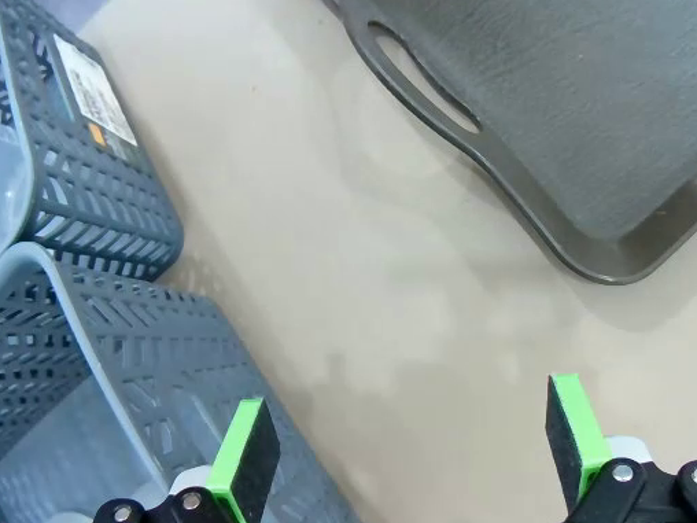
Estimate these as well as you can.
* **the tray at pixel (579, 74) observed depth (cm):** 23.0
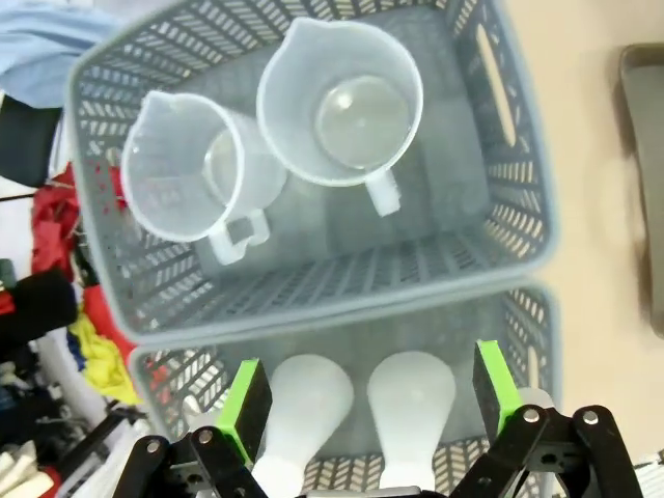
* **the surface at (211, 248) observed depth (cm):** 35.6
